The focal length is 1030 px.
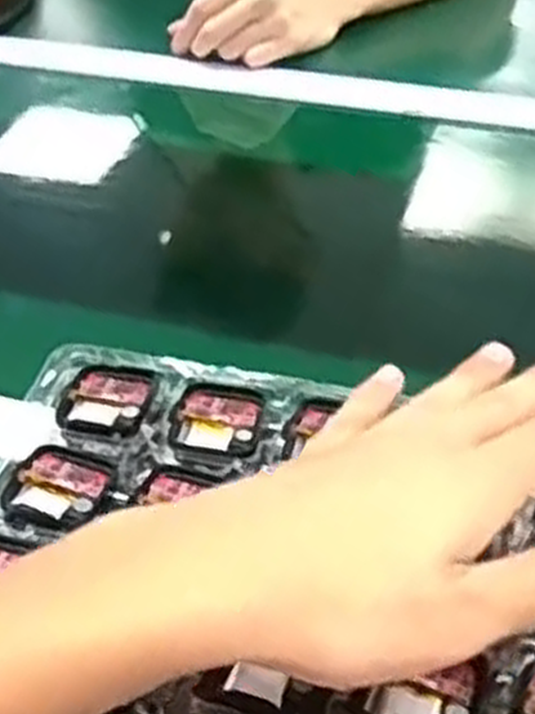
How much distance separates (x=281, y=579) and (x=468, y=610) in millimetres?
56

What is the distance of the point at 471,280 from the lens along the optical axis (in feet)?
4.168

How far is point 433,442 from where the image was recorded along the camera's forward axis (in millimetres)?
323

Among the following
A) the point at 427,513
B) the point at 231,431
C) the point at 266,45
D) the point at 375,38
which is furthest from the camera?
the point at 375,38

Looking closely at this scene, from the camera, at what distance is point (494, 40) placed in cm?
111.6

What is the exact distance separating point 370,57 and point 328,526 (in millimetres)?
781

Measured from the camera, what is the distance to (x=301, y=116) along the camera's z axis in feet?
4.038

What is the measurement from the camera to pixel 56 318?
646 millimetres

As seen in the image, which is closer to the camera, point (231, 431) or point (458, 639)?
point (458, 639)

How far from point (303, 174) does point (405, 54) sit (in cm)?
27.5

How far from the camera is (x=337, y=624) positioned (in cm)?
27.8

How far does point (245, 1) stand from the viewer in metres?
0.849

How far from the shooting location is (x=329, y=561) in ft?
0.927

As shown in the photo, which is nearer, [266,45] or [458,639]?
[458,639]

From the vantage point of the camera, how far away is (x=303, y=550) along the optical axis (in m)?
0.282

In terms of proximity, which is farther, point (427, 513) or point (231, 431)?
point (231, 431)

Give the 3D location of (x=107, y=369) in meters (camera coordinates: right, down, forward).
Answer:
(-0.071, 0.006, 0.456)

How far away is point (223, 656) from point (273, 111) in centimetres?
70.0

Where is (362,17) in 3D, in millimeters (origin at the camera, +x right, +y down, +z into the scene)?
(82, -297, 948)

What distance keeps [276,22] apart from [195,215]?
0.510 m

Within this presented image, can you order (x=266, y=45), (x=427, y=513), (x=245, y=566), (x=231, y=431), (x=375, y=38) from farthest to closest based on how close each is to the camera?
(x=375, y=38) → (x=266, y=45) → (x=231, y=431) → (x=427, y=513) → (x=245, y=566)

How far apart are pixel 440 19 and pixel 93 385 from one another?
734mm

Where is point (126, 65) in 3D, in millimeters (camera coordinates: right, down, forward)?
(-120, -245, 888)
